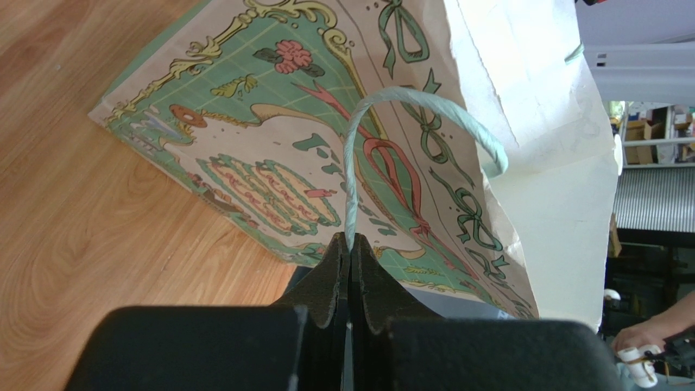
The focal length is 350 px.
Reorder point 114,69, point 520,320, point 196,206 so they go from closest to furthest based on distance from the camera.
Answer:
point 520,320 < point 114,69 < point 196,206

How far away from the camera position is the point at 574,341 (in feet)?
0.104

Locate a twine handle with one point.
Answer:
[352,187]

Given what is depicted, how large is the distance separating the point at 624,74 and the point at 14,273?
565 mm

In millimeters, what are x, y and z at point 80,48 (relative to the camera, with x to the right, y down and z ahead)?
(-188, -104, 241)

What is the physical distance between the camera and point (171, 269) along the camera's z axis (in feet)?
0.935

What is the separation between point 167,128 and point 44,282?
0.436ft

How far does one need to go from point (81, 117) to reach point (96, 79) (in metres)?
0.029

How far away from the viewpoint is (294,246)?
0.303 metres

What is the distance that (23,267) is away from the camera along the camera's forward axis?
22.3 cm

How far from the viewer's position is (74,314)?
24.1cm

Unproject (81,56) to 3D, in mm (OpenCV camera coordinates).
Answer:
(-187, -99, 241)

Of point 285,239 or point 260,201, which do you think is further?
point 285,239

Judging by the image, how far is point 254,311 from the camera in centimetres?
3.3

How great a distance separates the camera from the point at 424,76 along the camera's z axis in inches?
4.45

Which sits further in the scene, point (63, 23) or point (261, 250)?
point (261, 250)

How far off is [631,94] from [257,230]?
432 mm

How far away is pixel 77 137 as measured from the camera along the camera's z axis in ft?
0.790
